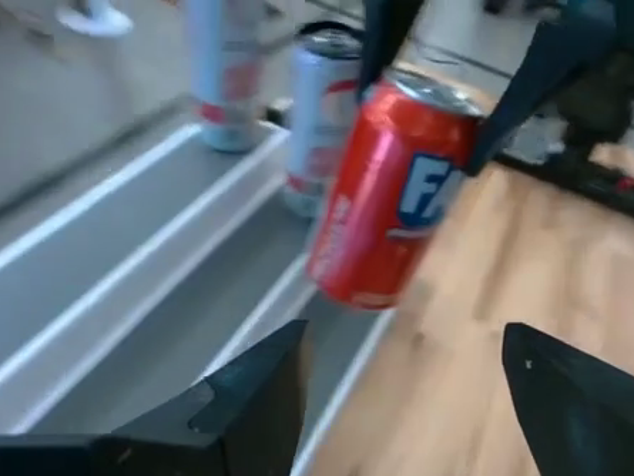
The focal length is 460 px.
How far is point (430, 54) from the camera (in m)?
2.753
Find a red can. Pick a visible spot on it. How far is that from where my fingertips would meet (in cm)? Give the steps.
Where the fingertips would meet: at (408, 341), depth ≈ 11.0 cm
Red can: at (391, 193), depth ≈ 21.7 cm
Forward = object depth - fingertip depth = 21.7 - 11.0 = 10.7 cm
Right of the fingertips ≈ 0.2 cm
Down from the fingertips ≈ -5.1 cm
Total distance = √(forward² + right² + down²) = √(10.7² + 0.2² + (-5.1)²) = 11.9 cm
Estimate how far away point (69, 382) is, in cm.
28.9
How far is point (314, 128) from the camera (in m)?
0.343
